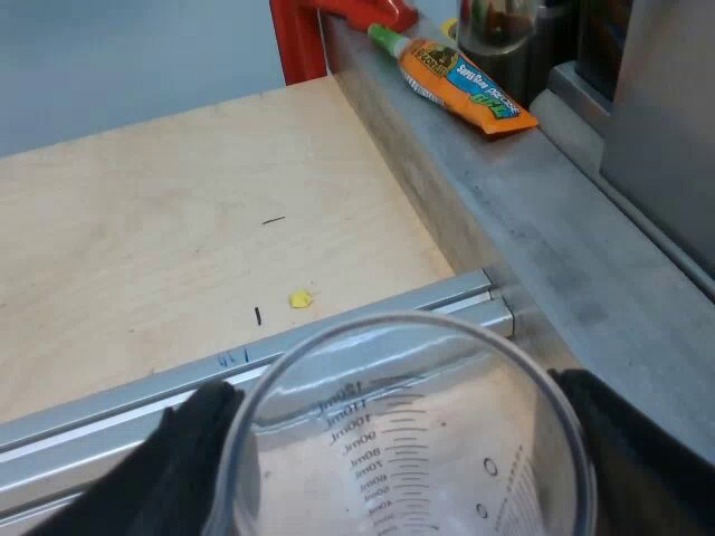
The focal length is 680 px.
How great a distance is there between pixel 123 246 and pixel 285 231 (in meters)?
0.086

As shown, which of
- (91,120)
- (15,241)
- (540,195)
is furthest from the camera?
(91,120)

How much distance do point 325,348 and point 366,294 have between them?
20.2cm

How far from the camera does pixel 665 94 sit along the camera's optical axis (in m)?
0.228

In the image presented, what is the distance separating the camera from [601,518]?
9.5 cm

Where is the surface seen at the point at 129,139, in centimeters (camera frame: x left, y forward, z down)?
(15.3, 43.9, -9.4)

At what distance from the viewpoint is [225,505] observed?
103mm

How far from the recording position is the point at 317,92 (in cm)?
45.5

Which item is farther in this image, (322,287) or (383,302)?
(322,287)

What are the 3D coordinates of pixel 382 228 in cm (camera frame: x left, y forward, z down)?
(-0.8, 34.4, -2.9)

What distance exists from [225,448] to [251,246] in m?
0.247

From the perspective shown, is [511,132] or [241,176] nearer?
[511,132]

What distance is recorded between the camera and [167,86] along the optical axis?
0.950 m

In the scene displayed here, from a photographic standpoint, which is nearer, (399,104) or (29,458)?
(29,458)

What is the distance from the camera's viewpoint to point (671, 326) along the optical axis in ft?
0.700

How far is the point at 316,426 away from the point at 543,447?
0.038m

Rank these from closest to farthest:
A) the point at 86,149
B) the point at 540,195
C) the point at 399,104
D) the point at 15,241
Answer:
the point at 540,195
the point at 399,104
the point at 15,241
the point at 86,149

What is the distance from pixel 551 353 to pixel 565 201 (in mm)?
67

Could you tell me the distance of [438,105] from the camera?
32.7 centimetres

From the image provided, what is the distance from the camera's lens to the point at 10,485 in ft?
0.743

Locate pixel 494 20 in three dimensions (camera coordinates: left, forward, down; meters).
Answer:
(-0.066, 0.350, -0.136)

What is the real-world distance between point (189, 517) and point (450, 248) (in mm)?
226

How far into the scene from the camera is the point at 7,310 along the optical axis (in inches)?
13.05
